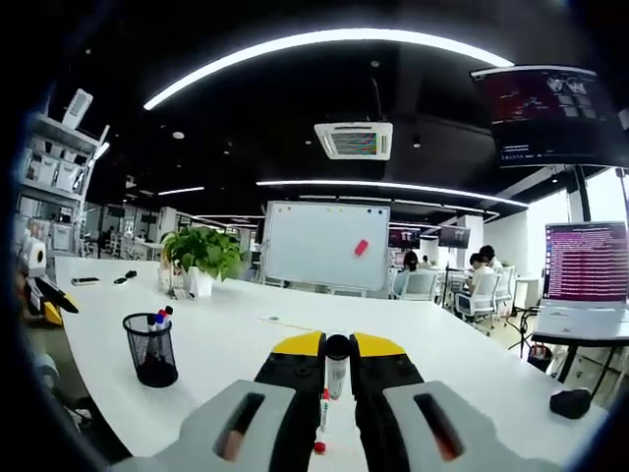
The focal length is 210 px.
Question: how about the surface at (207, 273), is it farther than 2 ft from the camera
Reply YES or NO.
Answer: YES

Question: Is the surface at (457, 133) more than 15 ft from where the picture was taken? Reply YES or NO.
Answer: NO

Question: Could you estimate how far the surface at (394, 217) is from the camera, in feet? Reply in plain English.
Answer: About 17.7 ft.

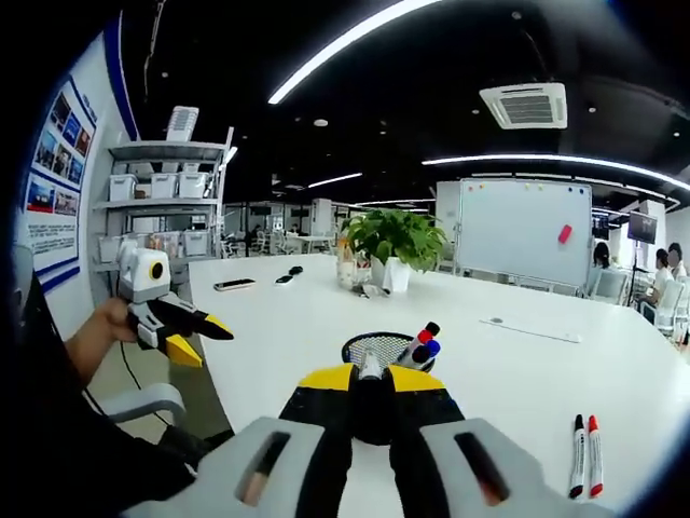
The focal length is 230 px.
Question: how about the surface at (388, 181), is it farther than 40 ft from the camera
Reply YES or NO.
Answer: NO

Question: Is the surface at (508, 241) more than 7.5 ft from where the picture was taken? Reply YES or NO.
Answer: NO

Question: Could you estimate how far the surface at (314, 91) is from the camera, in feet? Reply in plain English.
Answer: About 7.2 ft.

